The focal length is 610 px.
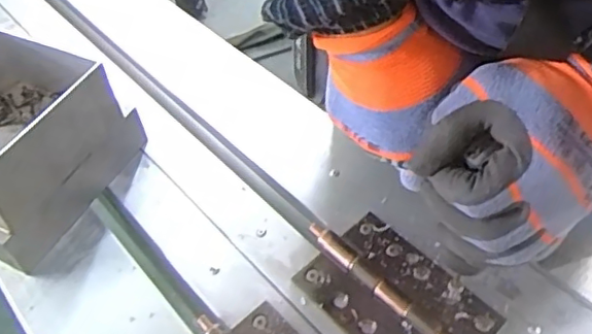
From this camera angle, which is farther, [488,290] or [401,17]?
[488,290]

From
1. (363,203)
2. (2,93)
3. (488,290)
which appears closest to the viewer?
(488,290)

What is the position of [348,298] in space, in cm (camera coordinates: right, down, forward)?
(4.4, 10.6, 51.2)

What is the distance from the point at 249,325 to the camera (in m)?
0.503

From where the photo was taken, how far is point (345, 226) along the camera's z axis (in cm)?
55.8

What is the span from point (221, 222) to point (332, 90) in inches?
8.21

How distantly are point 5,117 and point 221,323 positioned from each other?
31.6 cm

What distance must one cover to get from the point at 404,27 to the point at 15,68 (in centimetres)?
45.2

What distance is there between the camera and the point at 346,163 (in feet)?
1.994

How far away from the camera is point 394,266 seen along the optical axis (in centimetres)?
52.6

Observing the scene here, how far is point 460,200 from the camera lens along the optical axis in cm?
34.5

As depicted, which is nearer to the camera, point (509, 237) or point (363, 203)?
point (509, 237)

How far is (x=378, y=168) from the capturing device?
23.51 inches

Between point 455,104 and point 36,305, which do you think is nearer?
point 455,104

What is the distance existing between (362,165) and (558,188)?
0.283m

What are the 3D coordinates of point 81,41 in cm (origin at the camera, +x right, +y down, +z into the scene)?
(-38.1, -22.4, 106.4)

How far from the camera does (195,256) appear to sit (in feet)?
1.807

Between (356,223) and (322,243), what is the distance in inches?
1.54

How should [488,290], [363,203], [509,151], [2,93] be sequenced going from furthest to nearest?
[2,93] > [363,203] > [488,290] > [509,151]

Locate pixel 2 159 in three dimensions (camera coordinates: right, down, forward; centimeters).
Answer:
(-23.4, -0.8, 49.0)

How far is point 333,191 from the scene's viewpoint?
590 mm

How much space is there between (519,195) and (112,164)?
41.8 cm

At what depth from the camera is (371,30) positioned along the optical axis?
1.176 feet
